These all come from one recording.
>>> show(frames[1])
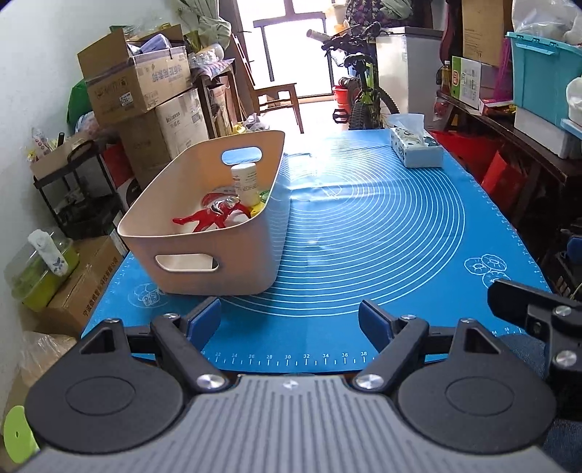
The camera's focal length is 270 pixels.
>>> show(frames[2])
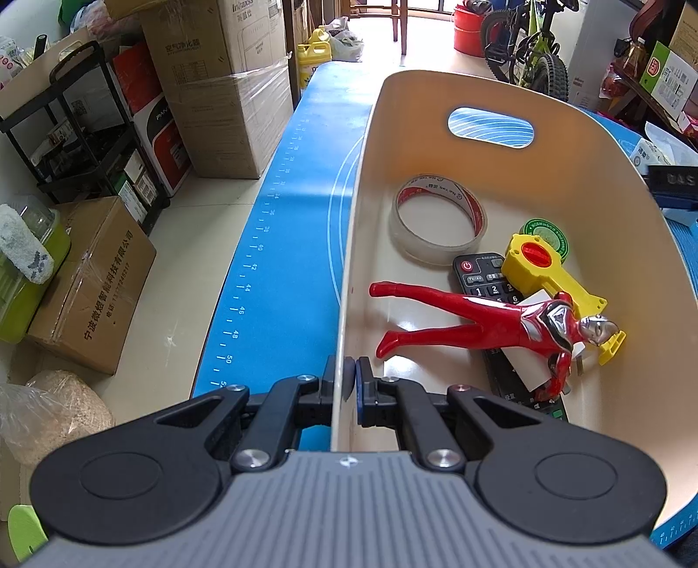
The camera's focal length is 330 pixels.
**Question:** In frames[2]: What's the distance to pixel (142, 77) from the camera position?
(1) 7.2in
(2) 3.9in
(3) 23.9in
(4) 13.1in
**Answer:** (3)

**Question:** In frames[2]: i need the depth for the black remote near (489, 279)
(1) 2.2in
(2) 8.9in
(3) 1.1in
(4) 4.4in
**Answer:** (2)

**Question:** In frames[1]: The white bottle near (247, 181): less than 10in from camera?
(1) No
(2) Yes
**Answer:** (1)

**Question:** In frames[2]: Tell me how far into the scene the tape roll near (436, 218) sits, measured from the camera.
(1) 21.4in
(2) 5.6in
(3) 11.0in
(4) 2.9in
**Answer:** (3)

